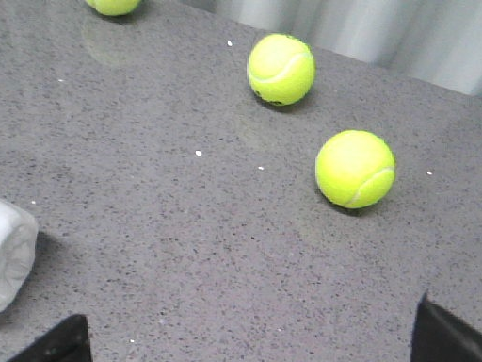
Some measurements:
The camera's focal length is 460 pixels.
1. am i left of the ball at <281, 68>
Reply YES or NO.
YES.
